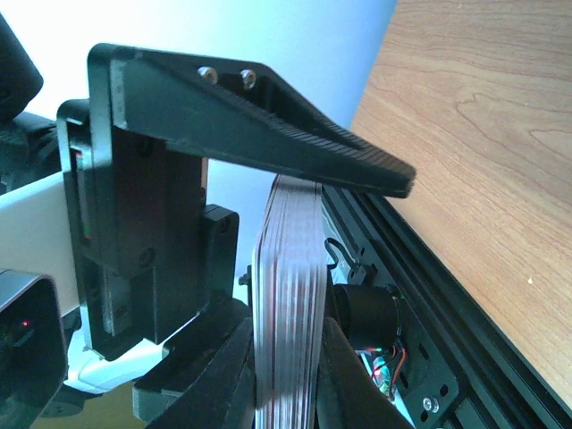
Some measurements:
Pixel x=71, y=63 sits 44.9 cm from the camera.
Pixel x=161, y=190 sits 11.6 cm from the camera.
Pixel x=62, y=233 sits 11.2 cm from the camera.
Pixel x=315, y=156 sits 8.7 cm from the camera.
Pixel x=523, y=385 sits 23.3 cm from the camera.
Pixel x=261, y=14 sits 46.0 cm from the camera.
